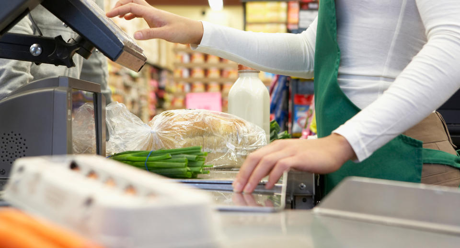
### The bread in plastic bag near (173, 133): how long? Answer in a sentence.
The longest visible dimension of the bread in plastic bag near (173, 133) is 0.37 m.

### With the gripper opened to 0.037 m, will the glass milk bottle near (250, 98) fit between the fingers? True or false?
false

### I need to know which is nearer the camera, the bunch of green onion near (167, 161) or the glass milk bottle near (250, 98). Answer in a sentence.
The nearer to the camera, of the bunch of green onion near (167, 161) and the glass milk bottle near (250, 98), is the bunch of green onion.

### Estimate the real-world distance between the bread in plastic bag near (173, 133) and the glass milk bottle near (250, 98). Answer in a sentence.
Between the bread in plastic bag near (173, 133) and the glass milk bottle near (250, 98), the distance is 0.25 m.

